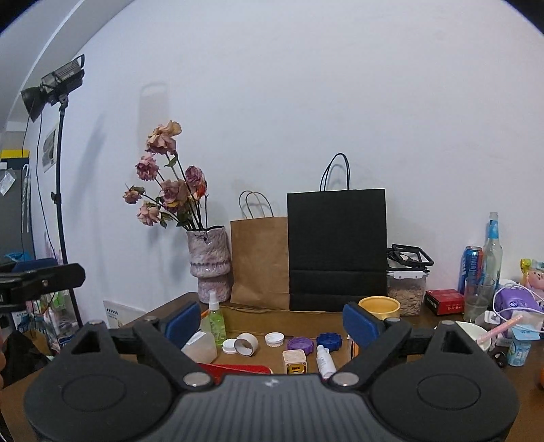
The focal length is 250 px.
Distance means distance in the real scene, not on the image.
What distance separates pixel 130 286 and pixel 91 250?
40.7 centimetres

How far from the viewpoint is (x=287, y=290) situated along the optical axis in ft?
2.319

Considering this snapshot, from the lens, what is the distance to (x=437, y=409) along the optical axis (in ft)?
0.124

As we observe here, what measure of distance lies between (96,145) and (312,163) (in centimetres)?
121.3

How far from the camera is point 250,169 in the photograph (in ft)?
2.571

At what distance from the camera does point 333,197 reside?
60.5 centimetres

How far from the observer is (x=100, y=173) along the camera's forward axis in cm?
109.6

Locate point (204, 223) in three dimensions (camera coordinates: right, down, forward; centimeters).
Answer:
(-24.3, -7.6, 87.2)

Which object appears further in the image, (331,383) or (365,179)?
(365,179)

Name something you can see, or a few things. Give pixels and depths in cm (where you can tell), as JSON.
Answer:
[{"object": "plain tan kraft paper bag", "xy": [260, 260], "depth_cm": 74.7}, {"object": "matte black paper bag", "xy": [337, 250], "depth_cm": 61.6}, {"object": "mottled pink-and-white ceramic vase", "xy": [210, 264], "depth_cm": 76.2}, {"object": "deep blue ridged lid", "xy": [328, 339], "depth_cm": 49.1}, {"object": "dark brown wooden table", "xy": [177, 303]}, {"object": "shallow tan cardboard tray", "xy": [238, 318], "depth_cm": 58.5}]

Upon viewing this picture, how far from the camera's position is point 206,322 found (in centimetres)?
54.0

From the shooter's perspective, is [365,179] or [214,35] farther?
[214,35]

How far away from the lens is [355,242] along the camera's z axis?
59.5cm

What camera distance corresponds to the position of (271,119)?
72.9 centimetres

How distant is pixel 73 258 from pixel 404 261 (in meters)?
1.879

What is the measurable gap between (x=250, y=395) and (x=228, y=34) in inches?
43.01

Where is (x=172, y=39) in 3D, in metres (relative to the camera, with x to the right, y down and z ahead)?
(-0.464, -0.945, 0.808)

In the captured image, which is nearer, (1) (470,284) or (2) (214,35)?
(1) (470,284)
